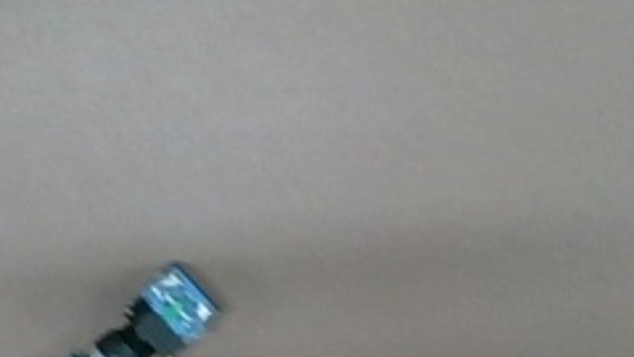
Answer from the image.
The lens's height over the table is 54 centimetres.
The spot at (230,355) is 0 centimetres above the table.
